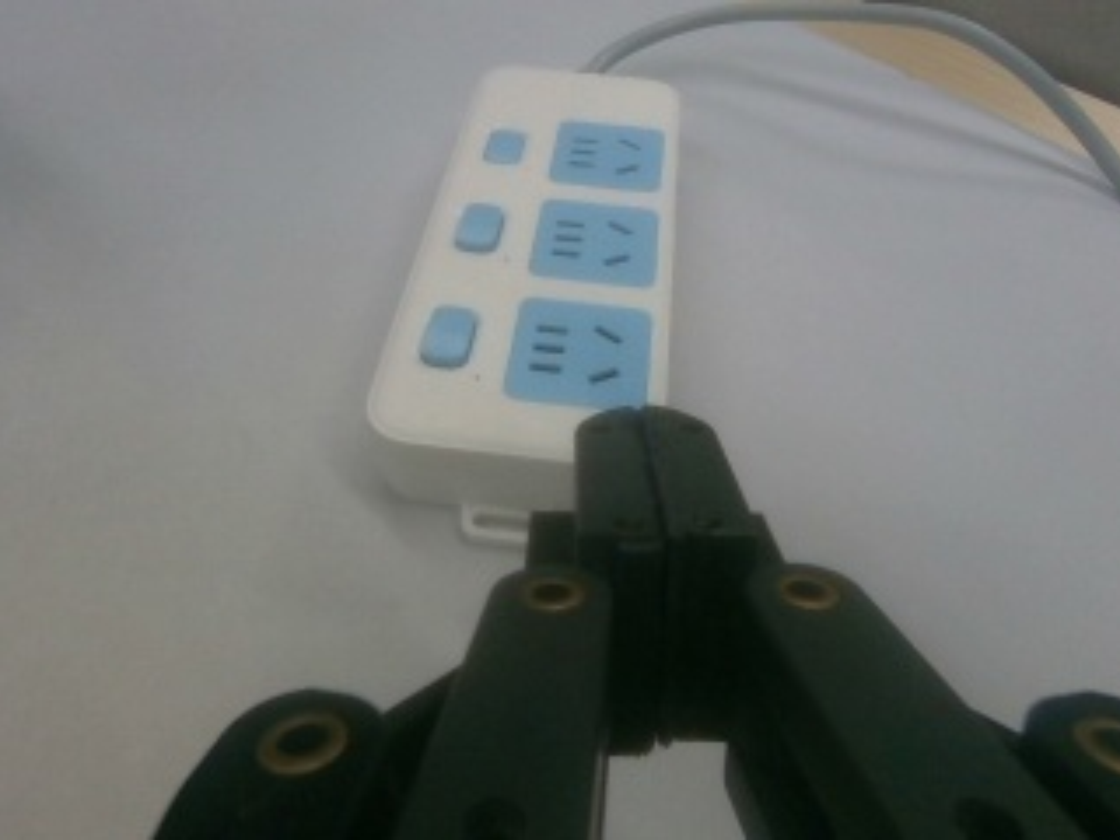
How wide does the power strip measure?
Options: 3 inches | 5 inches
3 inches
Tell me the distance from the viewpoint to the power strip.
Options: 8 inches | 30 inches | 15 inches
8 inches
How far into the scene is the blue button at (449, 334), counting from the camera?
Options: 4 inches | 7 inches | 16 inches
7 inches
